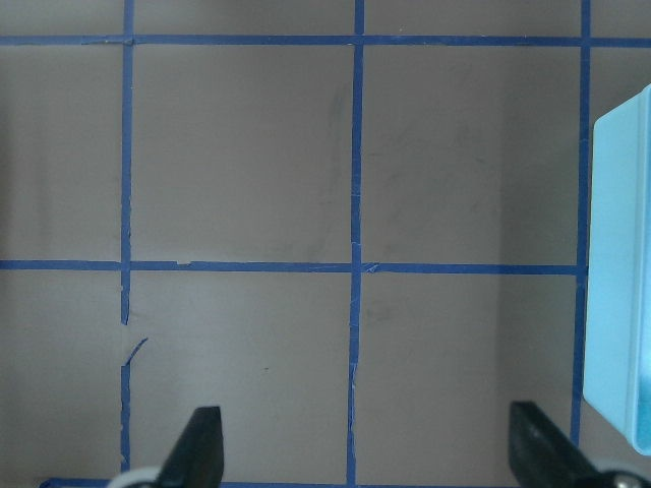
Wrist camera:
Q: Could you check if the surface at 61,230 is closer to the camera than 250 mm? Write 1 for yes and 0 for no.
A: 0
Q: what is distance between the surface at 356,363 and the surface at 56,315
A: 327 mm.
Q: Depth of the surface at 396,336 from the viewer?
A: 503 mm.
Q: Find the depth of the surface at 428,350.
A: 503 mm.
